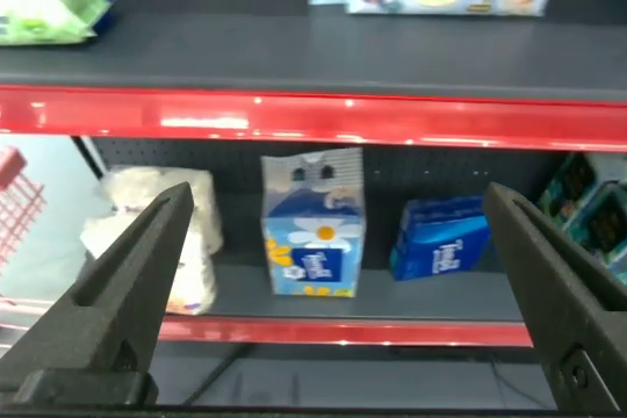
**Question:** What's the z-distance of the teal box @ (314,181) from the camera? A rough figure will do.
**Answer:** approximately 52 centimetres

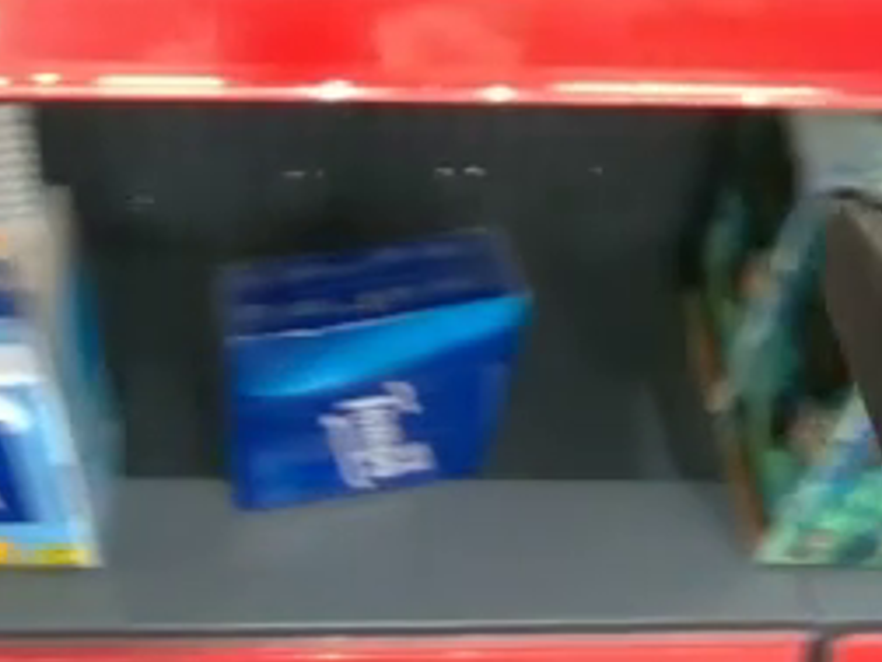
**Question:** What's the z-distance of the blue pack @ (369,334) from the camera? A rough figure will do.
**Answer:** approximately 55 centimetres

